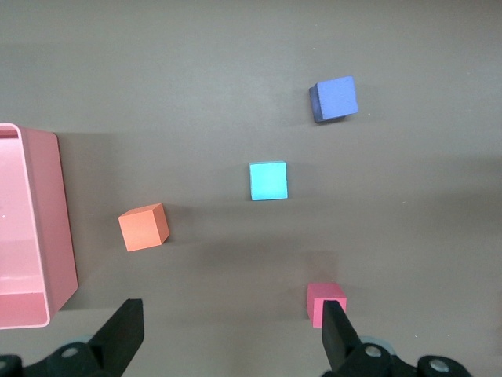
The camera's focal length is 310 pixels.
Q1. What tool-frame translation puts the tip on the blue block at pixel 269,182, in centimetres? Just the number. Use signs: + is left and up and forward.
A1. [-3.6, +4.8, +34.3]

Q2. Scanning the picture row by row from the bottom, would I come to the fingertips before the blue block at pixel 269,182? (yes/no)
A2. yes

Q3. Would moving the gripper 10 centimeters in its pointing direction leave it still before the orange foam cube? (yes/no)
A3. yes

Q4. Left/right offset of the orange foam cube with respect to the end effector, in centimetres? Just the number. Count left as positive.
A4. +17.2

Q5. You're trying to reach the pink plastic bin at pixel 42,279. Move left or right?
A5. left

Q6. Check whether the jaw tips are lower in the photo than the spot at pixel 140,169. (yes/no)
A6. yes

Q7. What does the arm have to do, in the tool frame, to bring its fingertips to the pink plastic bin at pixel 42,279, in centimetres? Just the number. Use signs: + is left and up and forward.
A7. [+31.7, -9.9, +29.5]

